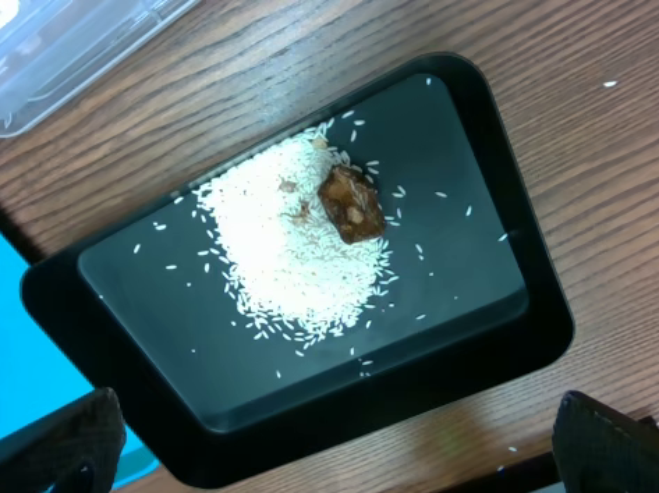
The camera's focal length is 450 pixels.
Compute the distance along the gripper's forward axis from the finger tips to the small brown food scrap at 347,194. In mm, please.
=> 161 millimetres in the pointing direction.
What left-right shift would put the TCP in line with the small brown food scrap at 347,194? In mm, please.
=> 5 millimetres right.
